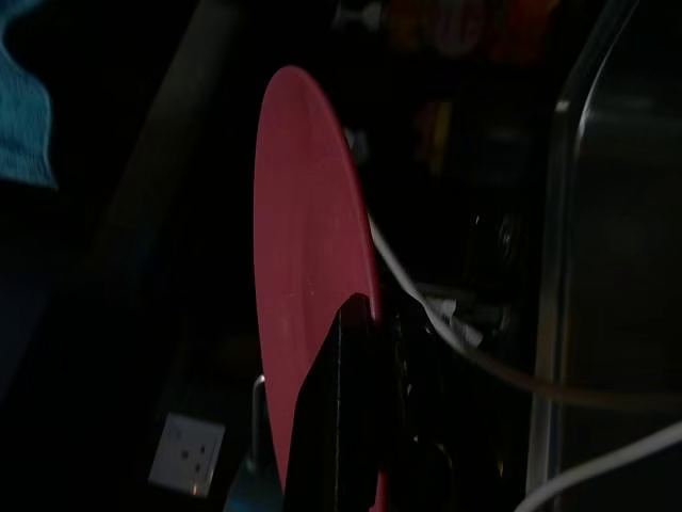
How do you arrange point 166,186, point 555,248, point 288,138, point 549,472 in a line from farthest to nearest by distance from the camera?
point 166,186 → point 555,248 → point 549,472 → point 288,138

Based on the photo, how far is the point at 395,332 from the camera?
0.082 meters

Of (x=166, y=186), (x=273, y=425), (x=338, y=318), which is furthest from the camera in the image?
(x=166, y=186)

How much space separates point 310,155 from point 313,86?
0.038 meters

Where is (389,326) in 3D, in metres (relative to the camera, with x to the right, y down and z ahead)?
(0.008, 0.014, 0.084)

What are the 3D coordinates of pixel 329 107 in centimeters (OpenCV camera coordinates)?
(-0.4, -3.7, 11.1)

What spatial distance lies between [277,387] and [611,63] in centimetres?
41.1

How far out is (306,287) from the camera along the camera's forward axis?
0.195 m

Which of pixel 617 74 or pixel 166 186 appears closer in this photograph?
pixel 617 74

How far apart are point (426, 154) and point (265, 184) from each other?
0.412 metres

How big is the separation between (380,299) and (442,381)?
0.024 metres

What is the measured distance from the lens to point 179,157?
1.777ft

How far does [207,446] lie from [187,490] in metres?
0.052

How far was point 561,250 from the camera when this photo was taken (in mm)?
439

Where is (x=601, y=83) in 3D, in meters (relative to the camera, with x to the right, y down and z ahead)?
(0.248, -0.164, 0.419)

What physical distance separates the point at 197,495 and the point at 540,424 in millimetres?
397

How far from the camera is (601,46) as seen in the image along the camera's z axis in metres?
0.394

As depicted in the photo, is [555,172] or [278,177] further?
[555,172]

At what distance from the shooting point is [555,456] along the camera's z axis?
14.04 inches

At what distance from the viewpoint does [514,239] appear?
20.01 inches

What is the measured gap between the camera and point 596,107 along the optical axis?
1.433 ft

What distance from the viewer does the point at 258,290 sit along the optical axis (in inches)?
9.48

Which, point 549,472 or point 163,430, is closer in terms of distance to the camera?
point 549,472
